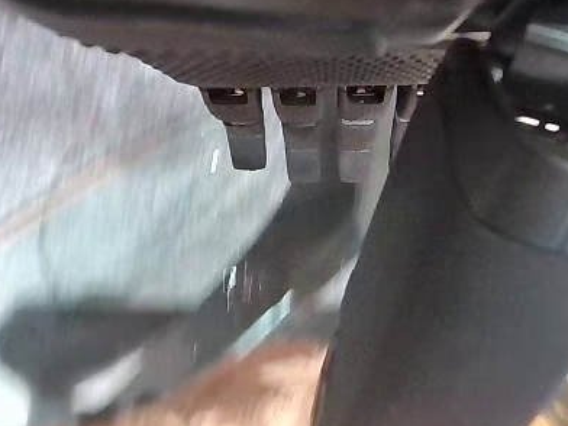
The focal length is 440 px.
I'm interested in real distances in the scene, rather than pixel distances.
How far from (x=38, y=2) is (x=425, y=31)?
0.167 feet

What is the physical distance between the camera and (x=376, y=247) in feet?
0.23

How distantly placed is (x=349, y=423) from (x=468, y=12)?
72mm

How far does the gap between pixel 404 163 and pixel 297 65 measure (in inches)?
1.17

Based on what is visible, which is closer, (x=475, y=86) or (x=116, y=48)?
(x=475, y=86)

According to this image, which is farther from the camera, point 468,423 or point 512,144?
point 468,423

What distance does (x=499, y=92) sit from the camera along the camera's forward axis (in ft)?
0.16

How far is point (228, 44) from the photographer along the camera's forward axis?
0.221 ft

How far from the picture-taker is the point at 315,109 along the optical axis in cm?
13.9

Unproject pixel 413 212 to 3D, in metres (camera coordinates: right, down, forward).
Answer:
(0.018, 0.000, 0.060)

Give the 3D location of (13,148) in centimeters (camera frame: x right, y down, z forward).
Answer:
(-31.6, -7.7, 54.9)

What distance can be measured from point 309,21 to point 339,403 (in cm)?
6.8

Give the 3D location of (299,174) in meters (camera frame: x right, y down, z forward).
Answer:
(0.006, -0.015, 0.172)

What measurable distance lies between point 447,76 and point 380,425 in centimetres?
5.9

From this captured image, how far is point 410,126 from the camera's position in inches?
2.52

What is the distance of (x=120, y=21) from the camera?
0.202ft

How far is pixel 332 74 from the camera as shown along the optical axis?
0.08m

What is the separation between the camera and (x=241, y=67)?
0.271ft

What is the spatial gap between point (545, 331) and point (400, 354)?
21 mm

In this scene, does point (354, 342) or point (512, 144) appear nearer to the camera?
point (512, 144)

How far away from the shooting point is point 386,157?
0.15 meters
